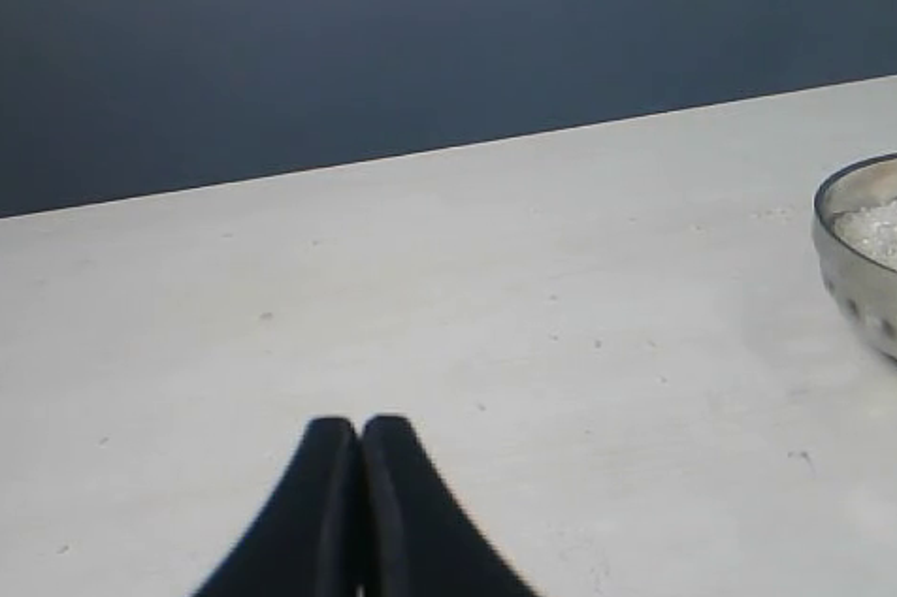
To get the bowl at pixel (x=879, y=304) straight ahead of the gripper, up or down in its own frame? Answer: down
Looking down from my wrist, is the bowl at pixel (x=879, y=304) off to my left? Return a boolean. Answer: false
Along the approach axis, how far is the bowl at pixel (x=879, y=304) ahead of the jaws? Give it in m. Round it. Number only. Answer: 0.26
